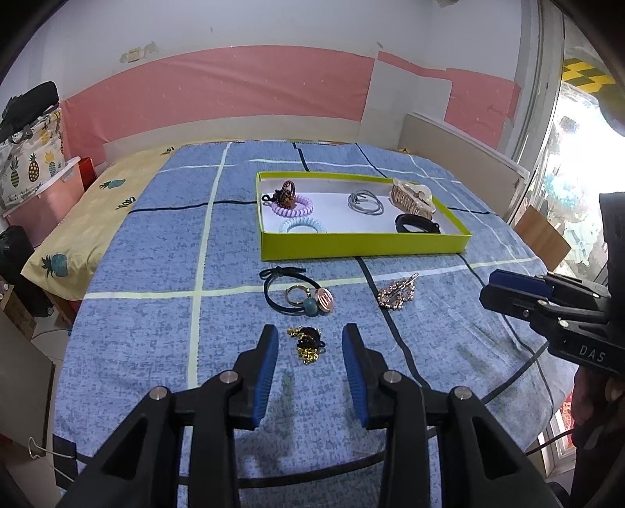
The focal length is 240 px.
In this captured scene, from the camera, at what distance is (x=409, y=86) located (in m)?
1.134

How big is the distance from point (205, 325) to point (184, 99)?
58.00 inches

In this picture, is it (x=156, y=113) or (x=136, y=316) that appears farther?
(x=156, y=113)

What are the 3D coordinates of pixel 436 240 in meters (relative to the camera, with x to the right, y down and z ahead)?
(0.153, -0.033, 0.260)

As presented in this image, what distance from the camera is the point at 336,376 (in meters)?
0.156

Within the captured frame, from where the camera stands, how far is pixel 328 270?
23.3cm

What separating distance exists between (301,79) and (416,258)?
136.4 cm

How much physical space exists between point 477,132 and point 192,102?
1.554 meters

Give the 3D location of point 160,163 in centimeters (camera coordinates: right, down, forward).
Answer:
(-80.7, -57.0, 103.0)

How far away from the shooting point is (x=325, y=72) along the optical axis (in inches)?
41.73

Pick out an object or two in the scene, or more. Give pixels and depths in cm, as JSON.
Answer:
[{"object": "black-and-gold brooch", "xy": [308, 342], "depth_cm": 16.4}]

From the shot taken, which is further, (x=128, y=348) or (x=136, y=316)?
(x=136, y=316)

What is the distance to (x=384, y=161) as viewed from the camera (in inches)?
20.73

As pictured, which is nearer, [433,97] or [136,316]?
[136,316]

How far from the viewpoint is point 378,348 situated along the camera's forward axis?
0.174m

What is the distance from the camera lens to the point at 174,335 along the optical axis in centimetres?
16.2

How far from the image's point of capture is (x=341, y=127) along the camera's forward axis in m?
1.330

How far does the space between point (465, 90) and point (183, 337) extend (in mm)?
1502
